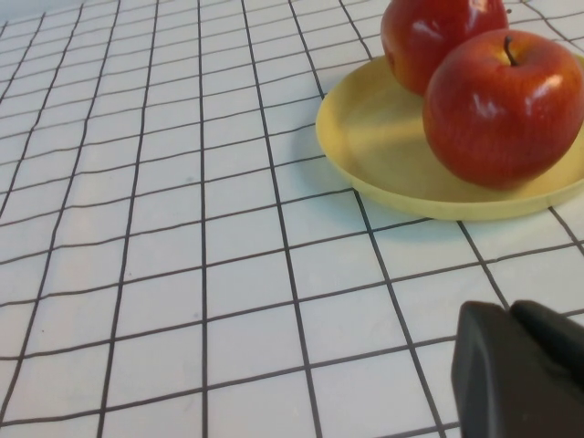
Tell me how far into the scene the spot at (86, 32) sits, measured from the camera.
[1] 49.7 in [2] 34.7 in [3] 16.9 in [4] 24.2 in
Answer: 4
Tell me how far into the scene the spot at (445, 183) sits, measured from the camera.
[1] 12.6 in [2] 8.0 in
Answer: 1
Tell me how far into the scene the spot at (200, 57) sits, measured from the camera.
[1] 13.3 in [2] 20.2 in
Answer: 2
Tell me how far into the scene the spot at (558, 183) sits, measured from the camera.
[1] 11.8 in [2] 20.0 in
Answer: 1
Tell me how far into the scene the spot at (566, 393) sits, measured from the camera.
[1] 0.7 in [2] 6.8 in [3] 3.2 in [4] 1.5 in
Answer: 3
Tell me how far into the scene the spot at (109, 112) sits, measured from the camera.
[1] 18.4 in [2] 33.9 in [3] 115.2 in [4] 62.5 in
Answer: 1
